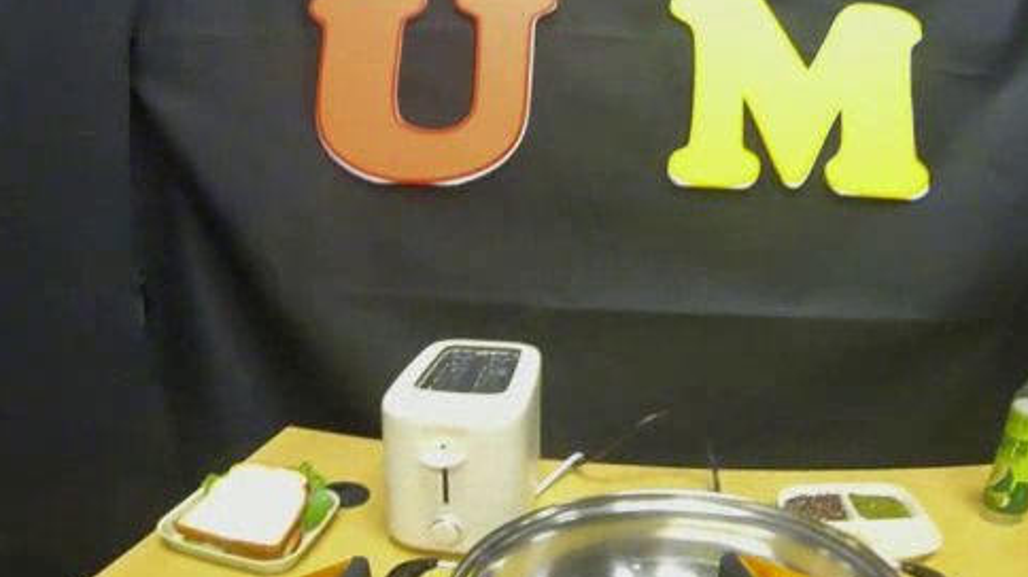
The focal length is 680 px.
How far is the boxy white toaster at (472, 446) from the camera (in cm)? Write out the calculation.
True size ~ 12.0 cm
Endpoints: (383, 446), (536, 446)
Size in pixels = 536 - 383 = 153 px
Distance from the camera = focal length * true size / size in pixels = 680 * 12.0 / 153 = 53.3 cm
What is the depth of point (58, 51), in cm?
61.4
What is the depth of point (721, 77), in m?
0.762
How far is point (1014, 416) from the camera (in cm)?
53.4
